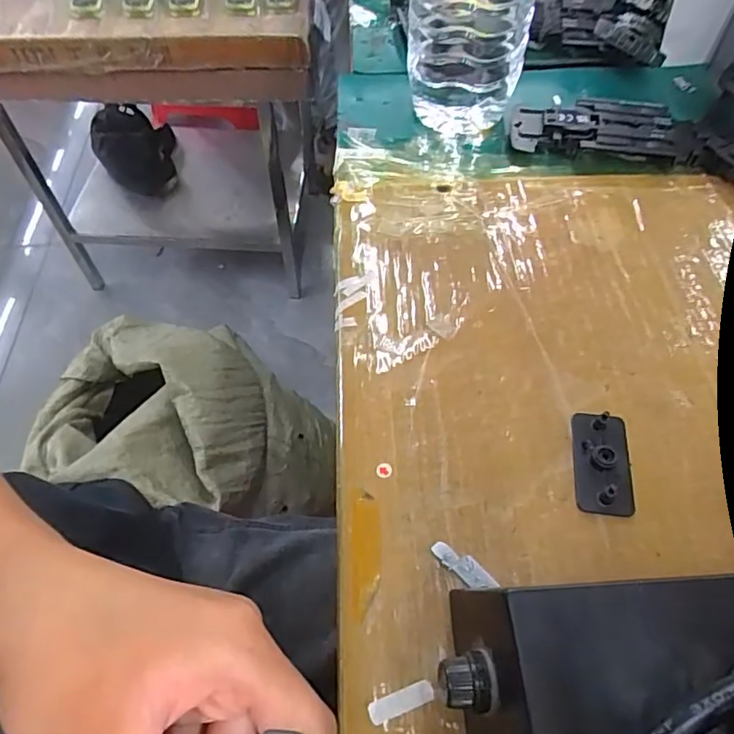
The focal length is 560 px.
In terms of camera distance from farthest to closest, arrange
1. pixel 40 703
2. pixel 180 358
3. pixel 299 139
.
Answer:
pixel 299 139
pixel 180 358
pixel 40 703

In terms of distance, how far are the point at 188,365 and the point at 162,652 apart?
2.079ft

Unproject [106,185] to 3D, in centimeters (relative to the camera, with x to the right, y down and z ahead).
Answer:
(-74.0, -51.7, 159.6)

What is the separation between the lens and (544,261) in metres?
0.273

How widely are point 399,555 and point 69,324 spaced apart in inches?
53.37

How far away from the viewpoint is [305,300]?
130.8 centimetres

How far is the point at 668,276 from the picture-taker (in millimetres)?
270

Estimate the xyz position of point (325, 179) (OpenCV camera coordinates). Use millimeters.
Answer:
(-108, -494, 1478)

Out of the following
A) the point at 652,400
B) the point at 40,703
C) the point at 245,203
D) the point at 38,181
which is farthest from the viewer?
the point at 245,203

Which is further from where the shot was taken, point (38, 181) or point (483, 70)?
point (38, 181)

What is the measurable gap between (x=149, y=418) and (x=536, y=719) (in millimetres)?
682

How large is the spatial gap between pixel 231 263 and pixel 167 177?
0.244 m

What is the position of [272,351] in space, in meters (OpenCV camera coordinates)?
(-0.208, -0.035, 1.240)

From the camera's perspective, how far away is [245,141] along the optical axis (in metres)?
1.413

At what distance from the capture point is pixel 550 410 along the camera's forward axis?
0.751 feet

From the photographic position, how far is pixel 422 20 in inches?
12.29

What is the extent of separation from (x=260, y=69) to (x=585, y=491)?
84.6 cm

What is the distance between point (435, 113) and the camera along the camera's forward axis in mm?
344

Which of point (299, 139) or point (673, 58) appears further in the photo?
point (299, 139)

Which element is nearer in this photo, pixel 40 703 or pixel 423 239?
pixel 40 703

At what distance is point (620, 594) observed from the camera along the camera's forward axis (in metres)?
0.140

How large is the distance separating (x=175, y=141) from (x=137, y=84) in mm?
558

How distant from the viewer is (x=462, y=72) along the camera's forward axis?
0.316 metres
